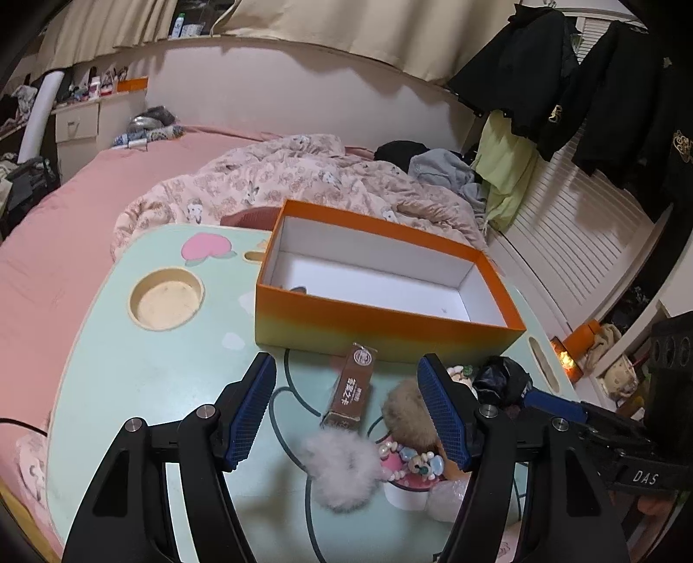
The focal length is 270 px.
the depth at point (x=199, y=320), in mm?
207 millimeters

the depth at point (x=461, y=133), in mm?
1202 millimeters

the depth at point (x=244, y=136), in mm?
1077 millimeters

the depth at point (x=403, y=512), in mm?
141 millimeters

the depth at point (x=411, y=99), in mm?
1074 millimeters

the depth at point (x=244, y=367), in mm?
192 millimeters

